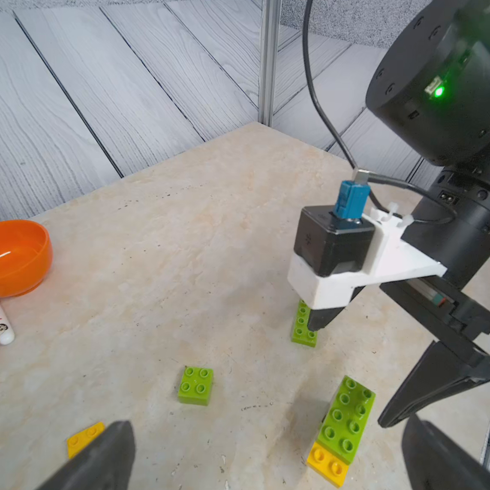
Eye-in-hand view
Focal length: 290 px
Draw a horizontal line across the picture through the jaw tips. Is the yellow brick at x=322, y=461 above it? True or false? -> False
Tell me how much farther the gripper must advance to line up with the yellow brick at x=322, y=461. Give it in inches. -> 3.0
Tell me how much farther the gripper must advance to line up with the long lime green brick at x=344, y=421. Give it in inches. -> 3.9
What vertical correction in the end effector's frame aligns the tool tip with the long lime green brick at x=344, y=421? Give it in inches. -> down by 5.2
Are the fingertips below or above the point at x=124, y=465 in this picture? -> Above
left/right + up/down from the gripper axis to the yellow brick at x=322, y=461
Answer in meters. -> right by 0.047, then down by 0.141
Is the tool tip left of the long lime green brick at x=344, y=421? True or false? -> True
